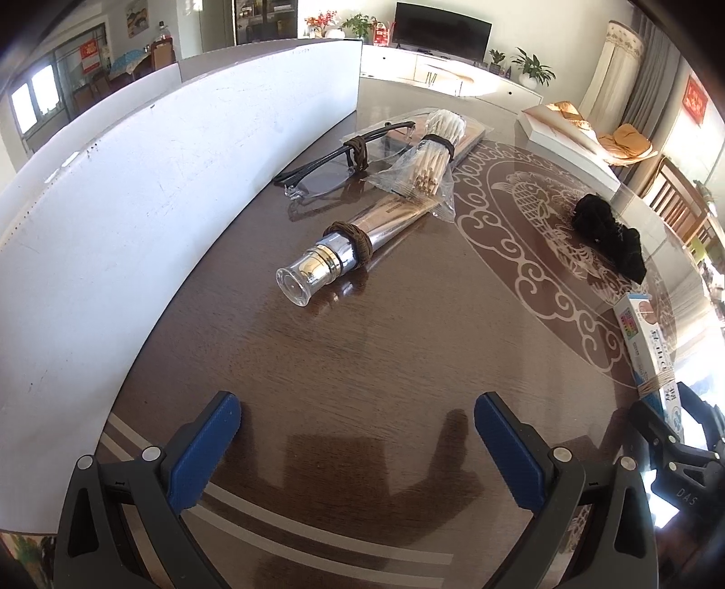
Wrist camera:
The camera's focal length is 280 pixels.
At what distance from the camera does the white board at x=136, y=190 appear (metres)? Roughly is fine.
Around 0.09 metres.

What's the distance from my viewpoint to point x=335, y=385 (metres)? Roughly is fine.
0.12 metres.

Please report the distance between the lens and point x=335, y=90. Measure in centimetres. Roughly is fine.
About 22 centimetres from the camera.

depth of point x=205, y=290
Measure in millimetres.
Approximately 145 millimetres.

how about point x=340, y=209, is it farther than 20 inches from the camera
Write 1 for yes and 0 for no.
0

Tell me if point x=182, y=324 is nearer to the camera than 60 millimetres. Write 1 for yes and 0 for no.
0

